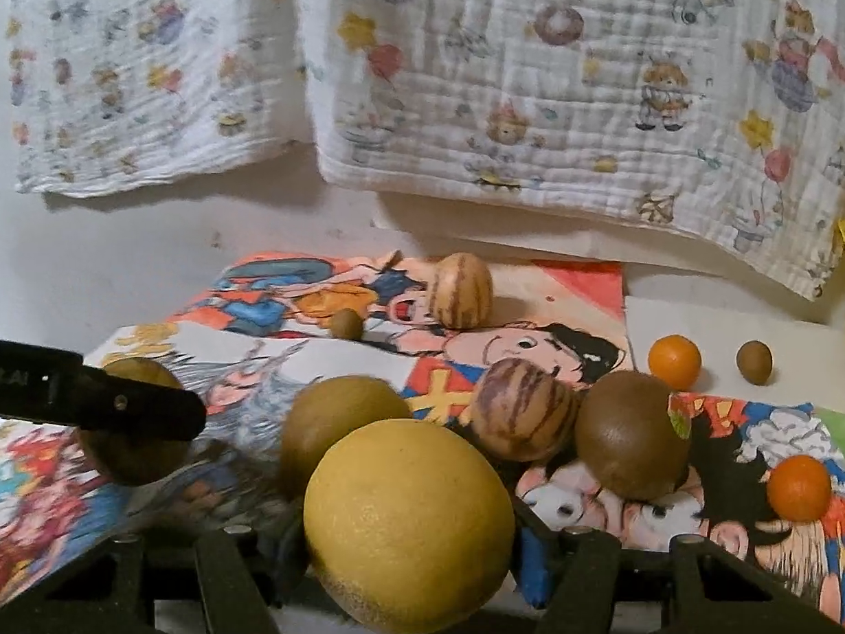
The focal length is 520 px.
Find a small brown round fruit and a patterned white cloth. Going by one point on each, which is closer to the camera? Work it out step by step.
Small brown round fruit: at (523, 411), depth ≈ 22.6 cm
Patterned white cloth: at (683, 73), depth ≈ 28.5 cm
Comparison: 22.6 < 28.5
Answer: small brown round fruit
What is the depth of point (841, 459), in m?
0.207
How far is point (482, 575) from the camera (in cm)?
10.9
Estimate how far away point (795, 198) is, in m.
0.293
